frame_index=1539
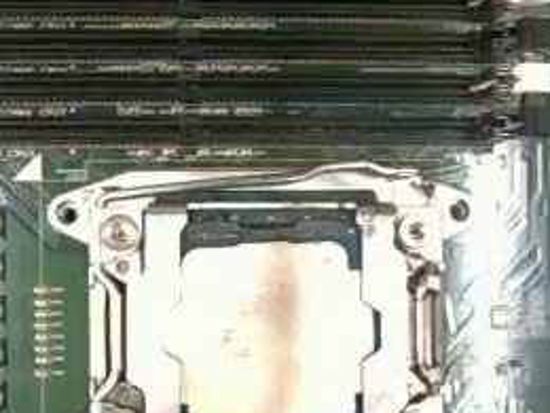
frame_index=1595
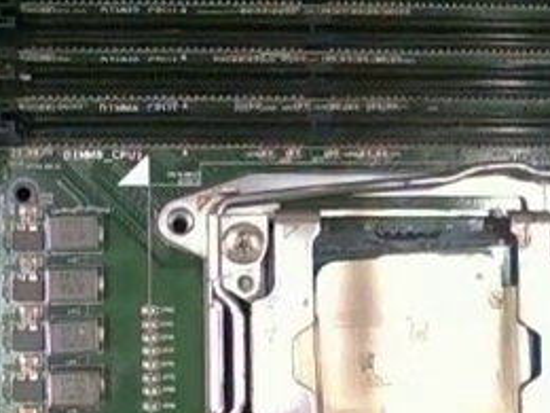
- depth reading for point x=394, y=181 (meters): 0.179
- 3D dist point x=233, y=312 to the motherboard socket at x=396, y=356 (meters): 0.034
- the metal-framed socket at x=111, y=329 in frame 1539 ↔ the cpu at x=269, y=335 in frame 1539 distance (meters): 0.037
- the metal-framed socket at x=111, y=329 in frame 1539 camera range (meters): 0.193
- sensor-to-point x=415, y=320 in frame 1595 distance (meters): 0.171
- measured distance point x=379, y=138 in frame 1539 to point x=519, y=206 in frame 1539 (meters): 0.039
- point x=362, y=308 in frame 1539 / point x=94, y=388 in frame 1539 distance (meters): 0.066
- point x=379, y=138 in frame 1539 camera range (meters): 0.207
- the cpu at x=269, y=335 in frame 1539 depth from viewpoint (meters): 0.194
